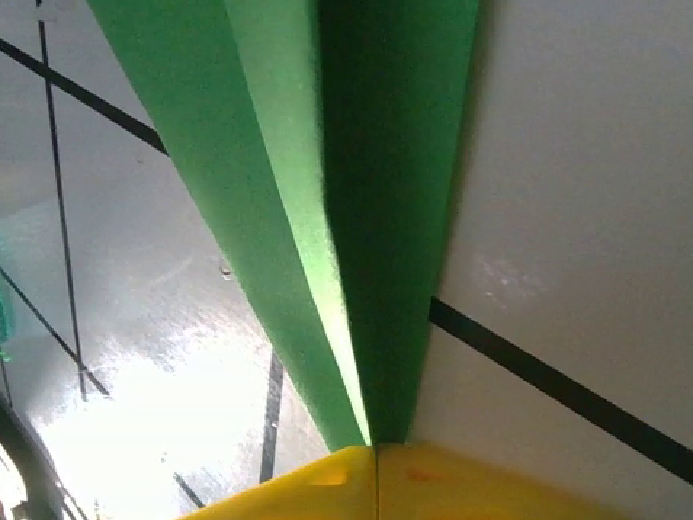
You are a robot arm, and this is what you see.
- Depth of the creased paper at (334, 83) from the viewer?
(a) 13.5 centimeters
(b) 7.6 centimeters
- (b)
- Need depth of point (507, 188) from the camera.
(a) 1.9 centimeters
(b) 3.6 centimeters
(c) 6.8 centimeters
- (c)
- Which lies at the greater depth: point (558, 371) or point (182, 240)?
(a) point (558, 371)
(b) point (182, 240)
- (b)
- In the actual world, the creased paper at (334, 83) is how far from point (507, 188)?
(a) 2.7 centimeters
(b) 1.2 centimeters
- (a)
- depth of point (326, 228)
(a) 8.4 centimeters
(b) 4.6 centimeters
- (a)
